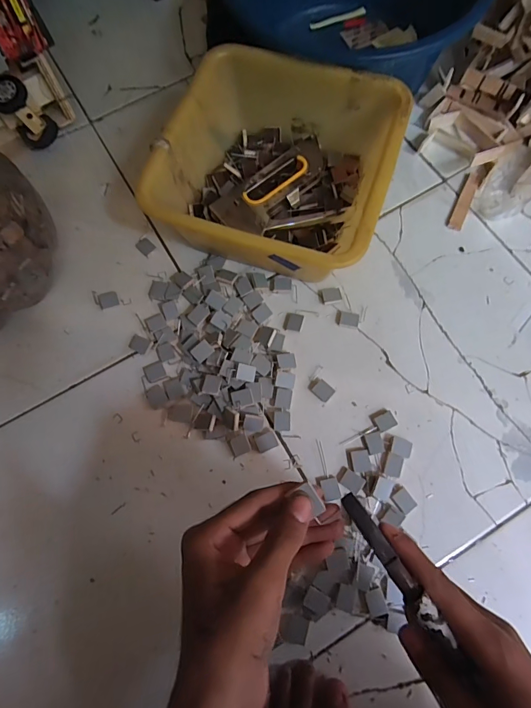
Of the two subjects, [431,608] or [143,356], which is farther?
[143,356]

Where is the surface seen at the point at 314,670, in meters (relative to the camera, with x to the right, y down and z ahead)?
(0.050, 0.319, 0.399)

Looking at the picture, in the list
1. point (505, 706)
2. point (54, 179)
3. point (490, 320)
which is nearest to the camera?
point (505, 706)

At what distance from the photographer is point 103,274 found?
54.8 cm

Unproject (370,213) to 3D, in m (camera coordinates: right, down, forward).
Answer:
(0.113, -0.151, 0.426)

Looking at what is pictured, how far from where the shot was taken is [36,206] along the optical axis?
47.4 centimetres

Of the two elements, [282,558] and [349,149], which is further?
[349,149]

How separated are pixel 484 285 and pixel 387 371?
18.1 cm

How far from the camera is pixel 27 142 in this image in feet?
2.000

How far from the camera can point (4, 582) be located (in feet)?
1.436

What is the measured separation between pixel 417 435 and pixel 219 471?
0.785 ft

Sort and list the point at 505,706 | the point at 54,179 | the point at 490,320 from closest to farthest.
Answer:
the point at 505,706, the point at 490,320, the point at 54,179

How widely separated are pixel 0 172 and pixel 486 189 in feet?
2.015

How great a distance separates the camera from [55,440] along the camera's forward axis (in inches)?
19.10

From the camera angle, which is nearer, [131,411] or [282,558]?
[282,558]

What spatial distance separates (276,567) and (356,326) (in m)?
0.343

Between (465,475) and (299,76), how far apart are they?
53.6cm

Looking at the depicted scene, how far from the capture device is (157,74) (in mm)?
685

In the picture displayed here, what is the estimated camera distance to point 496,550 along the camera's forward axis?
436 mm

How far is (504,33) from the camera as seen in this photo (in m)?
0.541

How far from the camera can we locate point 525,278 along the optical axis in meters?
0.527

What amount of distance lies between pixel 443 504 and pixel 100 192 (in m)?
0.624

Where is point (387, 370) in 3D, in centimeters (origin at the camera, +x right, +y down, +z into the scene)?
(15.3, 2.1, 49.8)
